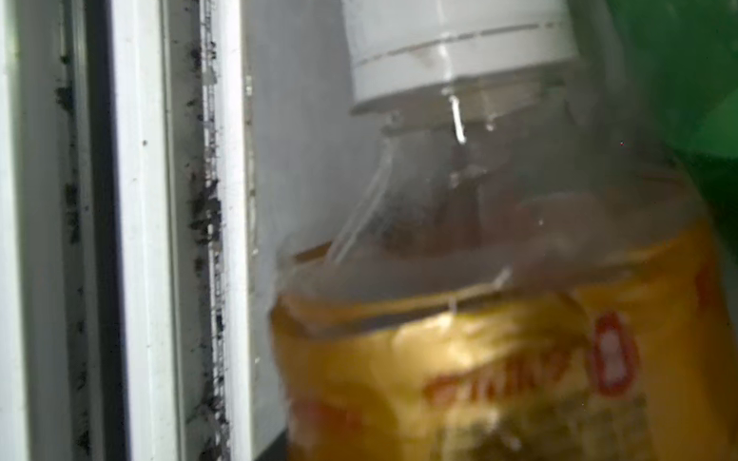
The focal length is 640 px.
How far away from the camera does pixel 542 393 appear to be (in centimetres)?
6.5

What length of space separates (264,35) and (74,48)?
0.125ft

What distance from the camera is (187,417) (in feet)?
0.46

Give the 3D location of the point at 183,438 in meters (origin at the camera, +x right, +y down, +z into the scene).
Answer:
(-0.031, 0.033, 0.141)

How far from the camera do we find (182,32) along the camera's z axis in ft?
0.41

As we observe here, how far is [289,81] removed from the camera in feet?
0.37

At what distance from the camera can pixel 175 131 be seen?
5.01 inches

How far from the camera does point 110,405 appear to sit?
146 mm

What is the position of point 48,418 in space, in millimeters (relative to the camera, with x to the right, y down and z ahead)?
(-52, 28, 140)

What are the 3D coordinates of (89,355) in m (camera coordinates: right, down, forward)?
(-0.048, 0.019, 0.143)

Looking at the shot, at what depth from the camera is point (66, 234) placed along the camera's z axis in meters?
0.14

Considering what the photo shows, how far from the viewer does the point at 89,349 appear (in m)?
0.14

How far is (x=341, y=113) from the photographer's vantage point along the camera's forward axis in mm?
114

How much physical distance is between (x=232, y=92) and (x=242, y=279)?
0.100 ft

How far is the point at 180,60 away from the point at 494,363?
85 millimetres

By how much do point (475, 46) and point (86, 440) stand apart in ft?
0.35
